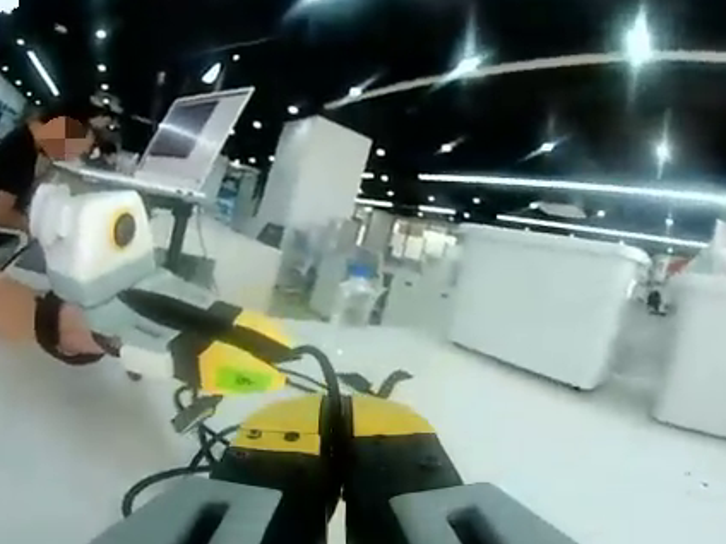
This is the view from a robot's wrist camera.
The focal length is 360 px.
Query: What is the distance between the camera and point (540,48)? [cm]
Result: From the lens, point (540,48) is about 233.5 cm away.
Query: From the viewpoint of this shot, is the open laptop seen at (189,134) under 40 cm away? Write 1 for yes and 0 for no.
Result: 0
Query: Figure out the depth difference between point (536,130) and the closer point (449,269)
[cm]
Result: Point (536,130) is farther from the camera than point (449,269) by 56.4 cm.
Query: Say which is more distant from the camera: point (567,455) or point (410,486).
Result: Between point (567,455) and point (410,486), the greater distance from the camera belongs to point (567,455).
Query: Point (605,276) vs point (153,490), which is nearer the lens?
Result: Of point (153,490) and point (605,276), the one nearer the lens is point (153,490).
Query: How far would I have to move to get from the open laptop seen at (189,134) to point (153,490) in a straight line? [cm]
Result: In the real scene, the open laptop seen at (189,134) and point (153,490) are separated by 75.4 cm, point to point.
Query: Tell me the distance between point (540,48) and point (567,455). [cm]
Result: The vector from point (540,48) to point (567,455) has a length of 312.4 cm.
